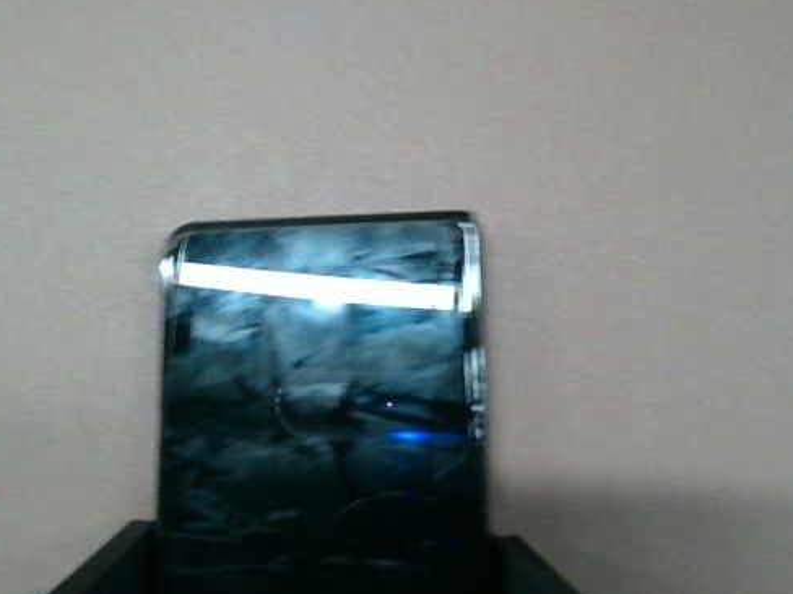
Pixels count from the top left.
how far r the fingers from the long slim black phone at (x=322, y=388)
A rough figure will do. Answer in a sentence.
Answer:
It's 0.05 metres.
